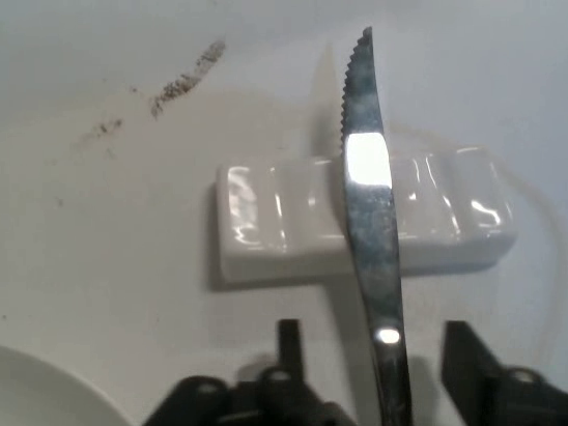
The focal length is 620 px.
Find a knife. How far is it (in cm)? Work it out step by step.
Location: (367, 181)
Opposite edges: (350, 242), (397, 237)
Span in the image = √((397 − 350)² + (242 − 237)²) = 47 px
Physical span ≈ 1.6 cm
Depth = focal length × physical span ÷ span in the image = 620 × 1.6 ÷ 47 = 21.1 cm
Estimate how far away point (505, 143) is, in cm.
25.8
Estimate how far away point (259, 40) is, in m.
0.272
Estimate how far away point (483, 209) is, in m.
0.221
